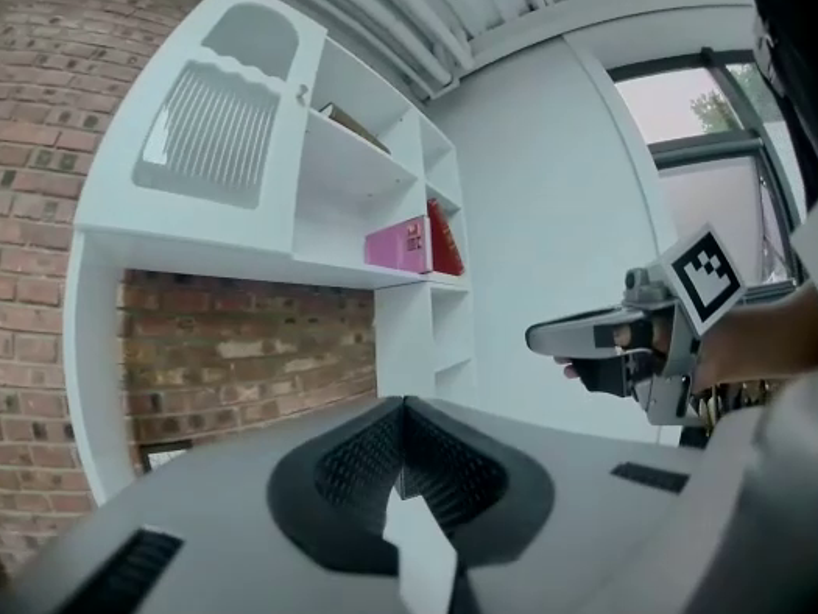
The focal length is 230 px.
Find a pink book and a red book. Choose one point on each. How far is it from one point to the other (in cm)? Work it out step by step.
Pink book: pixel (396, 248), depth ≈ 68.2 cm
Red book: pixel (438, 239), depth ≈ 75.0 cm
Gap in the image plane ≈ 14.3 cm
Depth gap = 75.0 - 68.2 = 6.8 cm
Straight-line distance = √(gap in the image plane² + depth gap²) = √(14.3² + 6.8²) = 15.8 cm
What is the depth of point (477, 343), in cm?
114.2
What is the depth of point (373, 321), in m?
0.891
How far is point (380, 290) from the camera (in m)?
0.779
